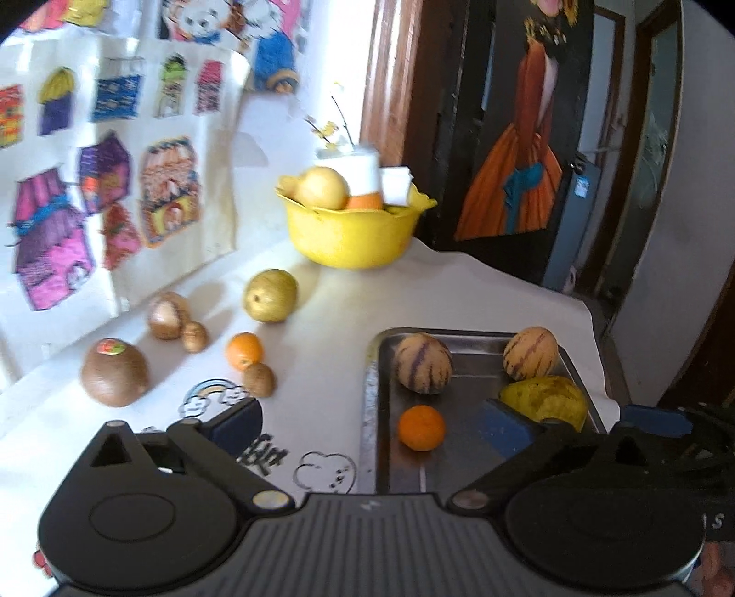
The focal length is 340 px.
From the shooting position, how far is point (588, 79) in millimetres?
854

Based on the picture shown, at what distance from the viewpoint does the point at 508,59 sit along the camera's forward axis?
613mm

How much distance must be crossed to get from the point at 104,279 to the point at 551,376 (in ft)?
1.265

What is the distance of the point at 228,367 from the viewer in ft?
0.918

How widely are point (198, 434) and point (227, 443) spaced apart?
0.071 feet

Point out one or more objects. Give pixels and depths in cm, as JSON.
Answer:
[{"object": "small smooth orange", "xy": [421, 427], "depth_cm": 22.5}, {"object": "glossy yellow scalloped plastic bowl", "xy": [352, 234], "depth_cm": 38.7}, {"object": "sticker", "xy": [112, 347], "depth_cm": 20.7}, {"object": "cloth-covered counter", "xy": [331, 349], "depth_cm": 31.7}, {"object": "pale striped round fruit", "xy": [166, 315], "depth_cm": 28.0}, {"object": "small brown oval fruit", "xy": [260, 379], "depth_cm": 25.0}]

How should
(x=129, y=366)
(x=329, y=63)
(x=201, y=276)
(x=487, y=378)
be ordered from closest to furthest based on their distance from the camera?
(x=129, y=366)
(x=487, y=378)
(x=201, y=276)
(x=329, y=63)

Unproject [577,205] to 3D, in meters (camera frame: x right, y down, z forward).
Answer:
(1.100, -0.600, 1.496)

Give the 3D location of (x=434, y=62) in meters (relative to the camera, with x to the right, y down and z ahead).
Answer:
(0.118, -0.470, 0.486)

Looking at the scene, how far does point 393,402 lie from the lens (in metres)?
0.270

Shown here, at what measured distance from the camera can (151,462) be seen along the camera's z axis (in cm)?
6.4

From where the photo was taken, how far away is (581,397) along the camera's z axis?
0.718 ft

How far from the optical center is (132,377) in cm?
21.1

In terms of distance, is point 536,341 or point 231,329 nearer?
point 536,341

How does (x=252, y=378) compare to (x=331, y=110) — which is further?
(x=331, y=110)

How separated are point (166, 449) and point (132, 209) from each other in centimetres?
27.3

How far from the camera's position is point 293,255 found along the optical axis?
1.538 ft

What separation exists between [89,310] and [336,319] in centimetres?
25.1
